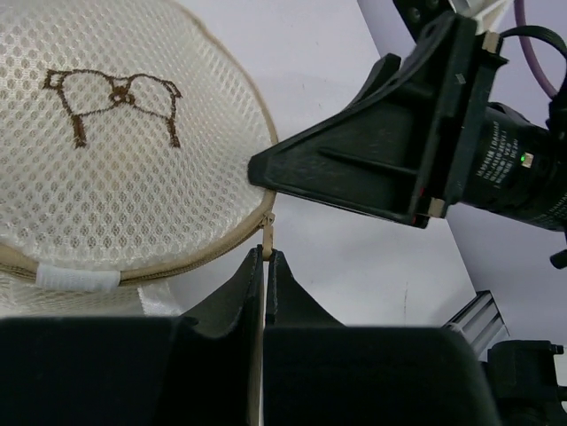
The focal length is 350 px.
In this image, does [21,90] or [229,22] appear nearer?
[21,90]

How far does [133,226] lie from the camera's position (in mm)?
127

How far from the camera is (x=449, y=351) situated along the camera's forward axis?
3.1cm

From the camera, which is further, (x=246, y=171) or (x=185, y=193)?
(x=246, y=171)

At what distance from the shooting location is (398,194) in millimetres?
170

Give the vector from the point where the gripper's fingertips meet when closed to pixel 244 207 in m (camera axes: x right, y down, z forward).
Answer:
(-0.011, -0.021, 0.004)

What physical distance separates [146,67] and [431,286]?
531mm

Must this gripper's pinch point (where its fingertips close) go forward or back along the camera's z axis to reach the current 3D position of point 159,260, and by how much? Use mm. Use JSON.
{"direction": "back", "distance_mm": 21}

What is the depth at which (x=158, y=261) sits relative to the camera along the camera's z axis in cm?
12.8

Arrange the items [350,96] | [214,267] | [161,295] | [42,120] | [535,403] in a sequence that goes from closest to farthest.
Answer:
[42,120] → [161,295] → [214,267] → [535,403] → [350,96]

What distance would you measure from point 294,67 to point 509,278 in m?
0.55

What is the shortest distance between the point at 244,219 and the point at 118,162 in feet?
0.18

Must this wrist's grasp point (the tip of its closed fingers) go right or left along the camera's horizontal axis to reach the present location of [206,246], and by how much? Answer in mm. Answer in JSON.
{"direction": "left", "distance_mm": 24}

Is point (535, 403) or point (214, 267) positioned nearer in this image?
point (214, 267)

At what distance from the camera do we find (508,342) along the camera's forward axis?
402 millimetres

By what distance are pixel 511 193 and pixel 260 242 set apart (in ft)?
0.76

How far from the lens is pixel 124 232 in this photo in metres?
0.12

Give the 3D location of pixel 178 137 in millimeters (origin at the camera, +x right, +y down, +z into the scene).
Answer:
(-45, -34, 151)

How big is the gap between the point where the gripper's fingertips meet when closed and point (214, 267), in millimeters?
181

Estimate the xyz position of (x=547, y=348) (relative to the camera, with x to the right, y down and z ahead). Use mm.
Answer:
(287, 144, 372)

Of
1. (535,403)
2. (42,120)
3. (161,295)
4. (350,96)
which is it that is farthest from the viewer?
(350,96)

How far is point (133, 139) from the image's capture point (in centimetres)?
13.9

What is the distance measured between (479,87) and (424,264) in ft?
1.46

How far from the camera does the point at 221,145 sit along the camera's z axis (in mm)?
164

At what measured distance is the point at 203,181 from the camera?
150 mm

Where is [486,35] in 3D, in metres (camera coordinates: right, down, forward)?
(0.094, -0.082, 0.157)

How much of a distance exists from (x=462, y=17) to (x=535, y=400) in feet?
1.25
